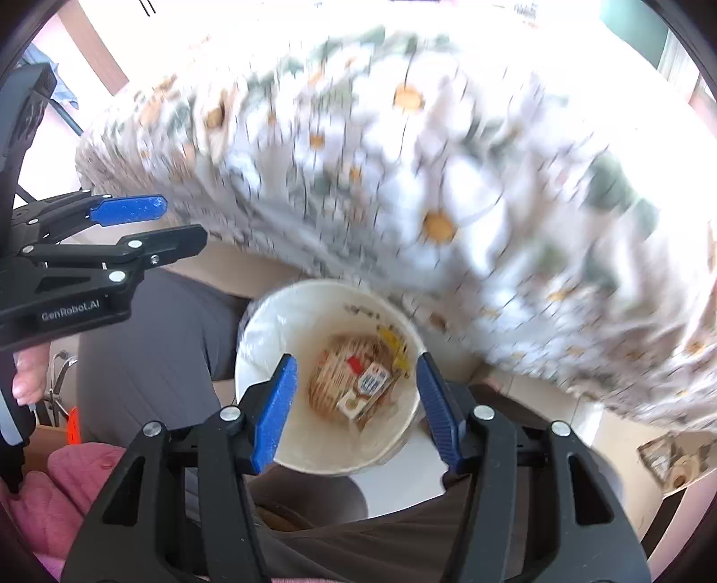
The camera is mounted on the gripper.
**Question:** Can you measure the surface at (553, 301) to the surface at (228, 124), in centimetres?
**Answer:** Roughly 28.1 cm

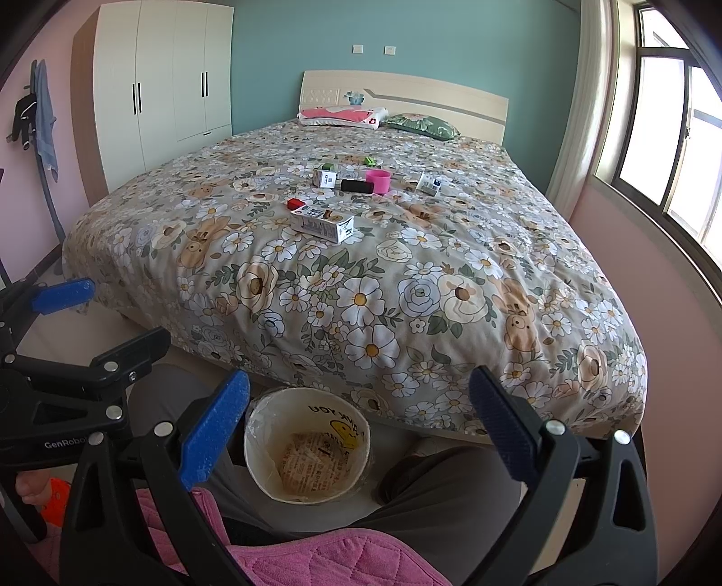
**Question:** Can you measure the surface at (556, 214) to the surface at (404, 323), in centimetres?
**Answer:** Roughly 82.8 cm

